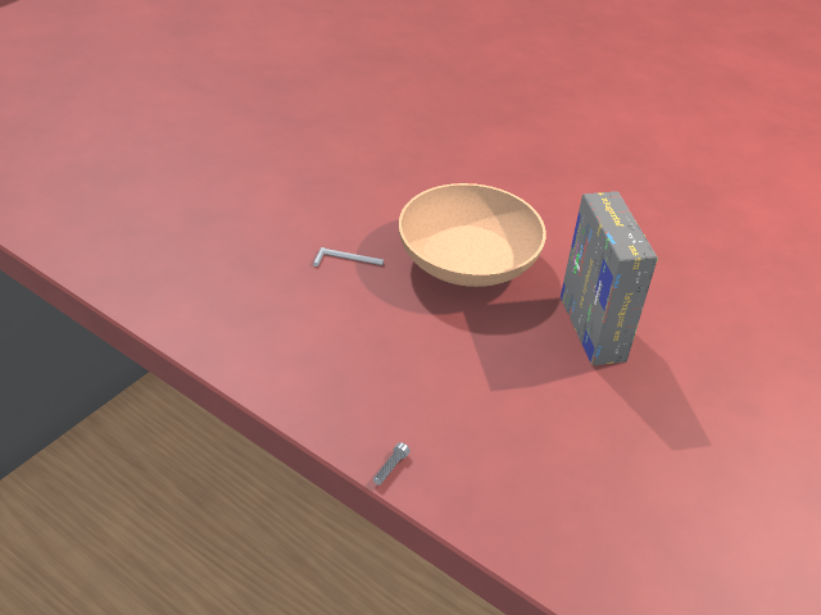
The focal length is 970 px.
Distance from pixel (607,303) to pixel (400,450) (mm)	165 mm
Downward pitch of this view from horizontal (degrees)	43°
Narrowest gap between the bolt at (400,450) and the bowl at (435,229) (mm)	140 mm
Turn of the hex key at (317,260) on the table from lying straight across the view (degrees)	13°
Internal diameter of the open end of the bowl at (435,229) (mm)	105 mm
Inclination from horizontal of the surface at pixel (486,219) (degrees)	39°
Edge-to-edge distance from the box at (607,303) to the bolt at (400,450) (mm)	150 mm
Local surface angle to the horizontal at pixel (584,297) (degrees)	90°
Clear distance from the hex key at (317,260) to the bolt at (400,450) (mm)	176 mm
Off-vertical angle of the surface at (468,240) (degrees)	90°
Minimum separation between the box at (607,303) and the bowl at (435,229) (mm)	22 mm
